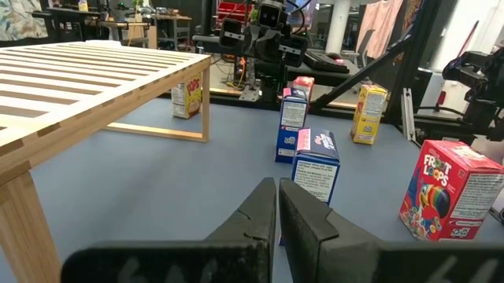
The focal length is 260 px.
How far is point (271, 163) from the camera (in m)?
0.465
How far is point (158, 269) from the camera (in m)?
0.036
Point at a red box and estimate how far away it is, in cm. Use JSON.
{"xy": [455, 184], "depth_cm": 26.2}
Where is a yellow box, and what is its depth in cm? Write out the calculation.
Pixel: (366, 116)
Endpoints: (361, 142), (375, 85)
Apparent span = √((375 − 361)² + (142 − 85)²) = 59 px
Physical span ≈ 12.6 cm
Depth = focal length × physical span ÷ apparent span = 260 × 12.6 ÷ 59 = 55.5 cm
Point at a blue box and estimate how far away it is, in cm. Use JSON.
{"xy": [294, 102], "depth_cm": 41.8}
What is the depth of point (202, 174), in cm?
41.3
